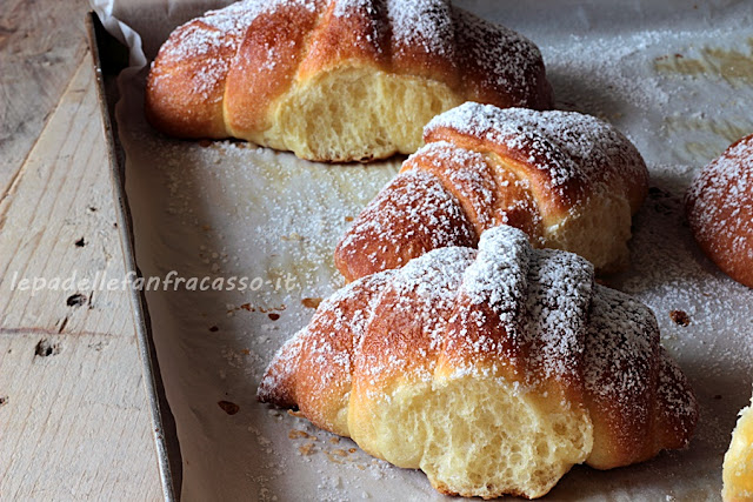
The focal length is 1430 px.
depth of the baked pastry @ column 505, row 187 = 19.1 inches
